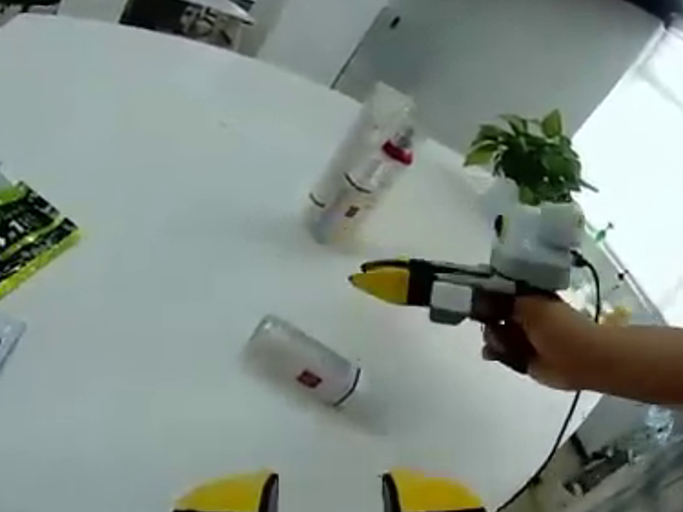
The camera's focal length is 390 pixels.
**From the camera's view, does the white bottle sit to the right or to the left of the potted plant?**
left

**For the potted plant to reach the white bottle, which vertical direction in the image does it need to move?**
down

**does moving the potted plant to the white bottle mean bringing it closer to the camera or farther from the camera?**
closer

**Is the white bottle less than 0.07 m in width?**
yes

